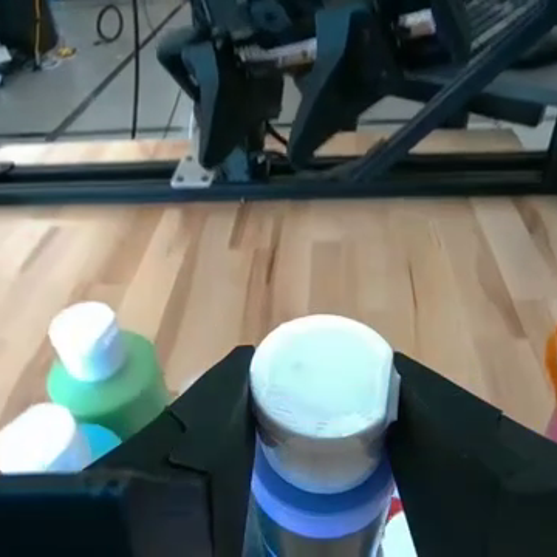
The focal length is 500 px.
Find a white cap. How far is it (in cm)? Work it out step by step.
Position in the image: (84, 331)
Opposite edges: (75, 306), (99, 379)
Apparent size = √((99 - 75)² + (379 - 306)²) = 77 px
Real size ≈ 3.3 cm
Distance from the camera = focal length × real size / apparent size = 500 × 3.3 / 77 = 21.4 cm
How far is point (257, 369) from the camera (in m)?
0.091
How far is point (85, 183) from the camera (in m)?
0.626
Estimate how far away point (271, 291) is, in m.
0.470
